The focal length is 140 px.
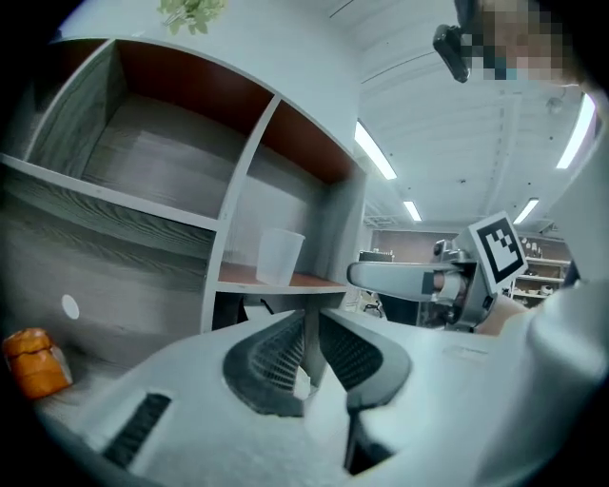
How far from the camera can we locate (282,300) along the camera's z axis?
341 mm

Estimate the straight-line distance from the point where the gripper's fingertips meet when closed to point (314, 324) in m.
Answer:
0.274

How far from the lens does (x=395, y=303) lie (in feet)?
0.515

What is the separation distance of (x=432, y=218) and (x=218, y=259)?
5276 millimetres

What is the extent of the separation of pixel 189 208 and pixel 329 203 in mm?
333

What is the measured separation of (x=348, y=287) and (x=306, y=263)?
0.132 meters

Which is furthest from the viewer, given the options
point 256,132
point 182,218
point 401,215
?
point 401,215

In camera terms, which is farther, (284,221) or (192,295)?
(284,221)

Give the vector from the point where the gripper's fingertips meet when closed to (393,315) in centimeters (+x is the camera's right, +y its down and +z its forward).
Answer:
(10.4, 4.1, 4.8)

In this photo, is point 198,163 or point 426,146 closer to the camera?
point 198,163

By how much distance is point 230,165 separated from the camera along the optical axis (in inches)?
9.68

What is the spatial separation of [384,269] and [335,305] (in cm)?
22.2

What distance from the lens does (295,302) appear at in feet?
1.205

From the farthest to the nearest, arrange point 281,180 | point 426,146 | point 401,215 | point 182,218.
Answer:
point 401,215, point 426,146, point 281,180, point 182,218

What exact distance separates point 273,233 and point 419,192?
3.767 m

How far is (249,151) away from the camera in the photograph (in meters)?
0.152

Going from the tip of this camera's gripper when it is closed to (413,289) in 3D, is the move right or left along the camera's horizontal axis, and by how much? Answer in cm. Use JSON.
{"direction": "right", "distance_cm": 8.2}

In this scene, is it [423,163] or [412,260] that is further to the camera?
[412,260]

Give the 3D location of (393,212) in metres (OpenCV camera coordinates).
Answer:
(2.672, -0.921, 3.996)

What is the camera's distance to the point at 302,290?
21.7cm

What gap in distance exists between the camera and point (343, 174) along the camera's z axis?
34.0 cm

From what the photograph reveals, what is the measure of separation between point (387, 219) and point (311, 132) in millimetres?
5166

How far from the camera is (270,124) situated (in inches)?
8.57

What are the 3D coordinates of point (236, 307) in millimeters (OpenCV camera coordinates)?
(-149, 139, 271)

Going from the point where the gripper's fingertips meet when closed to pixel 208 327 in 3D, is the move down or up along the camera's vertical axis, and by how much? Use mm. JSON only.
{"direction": "down", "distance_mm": 48}

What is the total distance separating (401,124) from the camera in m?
1.375

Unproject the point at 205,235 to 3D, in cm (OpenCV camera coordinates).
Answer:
(-18.0, -1.2, 22.3)
